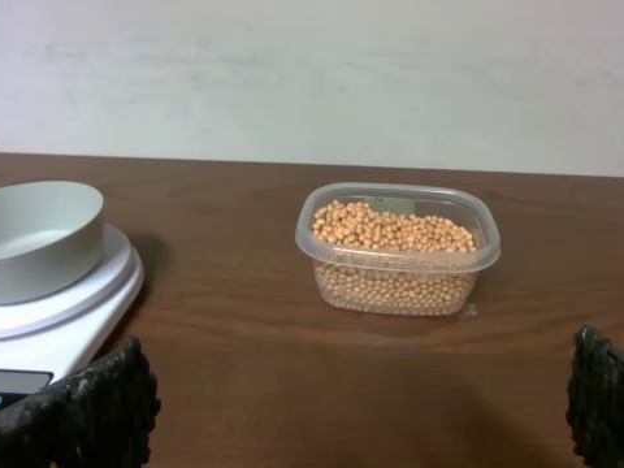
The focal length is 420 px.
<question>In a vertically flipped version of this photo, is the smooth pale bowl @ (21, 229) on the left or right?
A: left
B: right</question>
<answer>A: left</answer>
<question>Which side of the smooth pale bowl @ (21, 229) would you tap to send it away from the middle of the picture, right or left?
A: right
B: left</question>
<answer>A: right</answer>
